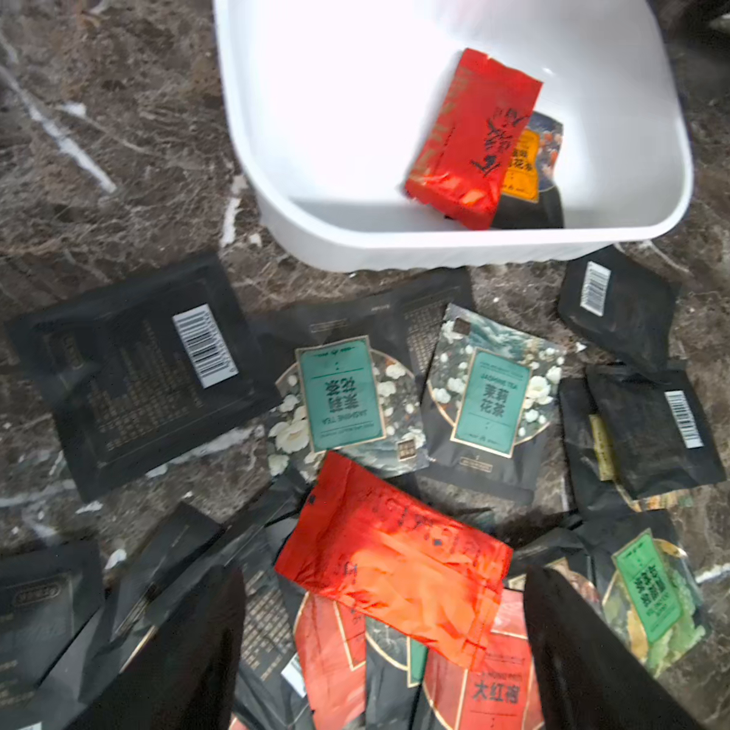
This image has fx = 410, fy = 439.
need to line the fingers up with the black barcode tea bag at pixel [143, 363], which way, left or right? left
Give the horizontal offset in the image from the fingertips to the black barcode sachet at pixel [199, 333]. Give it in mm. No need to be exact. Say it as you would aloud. left ninety-two millimetres
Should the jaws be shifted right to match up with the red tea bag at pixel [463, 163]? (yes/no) yes
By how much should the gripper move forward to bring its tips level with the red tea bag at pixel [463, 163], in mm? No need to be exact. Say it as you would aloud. one hundred ninety-three millimetres
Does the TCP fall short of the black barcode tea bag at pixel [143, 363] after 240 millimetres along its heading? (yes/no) no
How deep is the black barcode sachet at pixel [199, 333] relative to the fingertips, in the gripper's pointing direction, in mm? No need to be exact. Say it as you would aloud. one hundred fifteen millimetres
